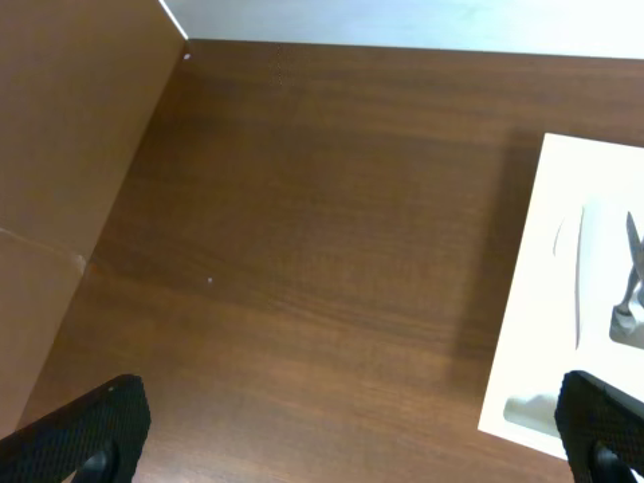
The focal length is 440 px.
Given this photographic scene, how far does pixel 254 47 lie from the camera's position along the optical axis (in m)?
0.729

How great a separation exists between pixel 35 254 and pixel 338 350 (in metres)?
0.408

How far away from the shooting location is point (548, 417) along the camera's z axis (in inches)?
16.45

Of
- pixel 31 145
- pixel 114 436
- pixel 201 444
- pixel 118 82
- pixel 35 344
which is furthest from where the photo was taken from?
pixel 118 82

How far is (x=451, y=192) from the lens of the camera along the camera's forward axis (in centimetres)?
54.3

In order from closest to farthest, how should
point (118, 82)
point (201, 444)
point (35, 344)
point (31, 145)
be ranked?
1. point (201, 444)
2. point (31, 145)
3. point (35, 344)
4. point (118, 82)

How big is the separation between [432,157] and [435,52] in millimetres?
176

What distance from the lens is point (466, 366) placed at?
46.8cm

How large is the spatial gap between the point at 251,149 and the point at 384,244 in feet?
0.834

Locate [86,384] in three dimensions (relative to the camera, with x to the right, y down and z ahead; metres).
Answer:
(-0.308, 0.188, 0.594)

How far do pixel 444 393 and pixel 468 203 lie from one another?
0.230 meters

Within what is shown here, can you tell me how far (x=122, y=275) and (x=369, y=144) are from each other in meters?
0.394

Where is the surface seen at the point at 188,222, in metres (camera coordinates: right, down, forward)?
(-0.189, -0.028, 0.640)

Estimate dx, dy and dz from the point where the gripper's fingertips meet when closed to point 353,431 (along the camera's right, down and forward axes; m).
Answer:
(0.029, 0.176, 0.384)

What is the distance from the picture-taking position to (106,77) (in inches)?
25.22

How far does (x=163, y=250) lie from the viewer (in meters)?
0.635

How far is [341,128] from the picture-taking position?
62.4 cm

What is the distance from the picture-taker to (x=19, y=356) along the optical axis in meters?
0.586

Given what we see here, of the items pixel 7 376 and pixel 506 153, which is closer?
pixel 506 153

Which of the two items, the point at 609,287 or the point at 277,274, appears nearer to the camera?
the point at 609,287

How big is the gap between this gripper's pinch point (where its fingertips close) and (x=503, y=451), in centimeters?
42.0

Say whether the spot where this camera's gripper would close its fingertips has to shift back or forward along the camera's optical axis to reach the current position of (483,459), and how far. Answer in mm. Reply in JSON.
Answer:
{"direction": "forward", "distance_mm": 337}

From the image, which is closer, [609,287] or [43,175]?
[609,287]

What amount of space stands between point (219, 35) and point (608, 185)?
63.9 cm

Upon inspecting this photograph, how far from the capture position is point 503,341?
427mm

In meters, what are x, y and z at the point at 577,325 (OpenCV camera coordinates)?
(0.276, 0.091, 0.447)

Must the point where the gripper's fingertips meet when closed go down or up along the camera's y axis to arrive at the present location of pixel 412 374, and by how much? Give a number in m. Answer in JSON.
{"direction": "down", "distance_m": 0.116}
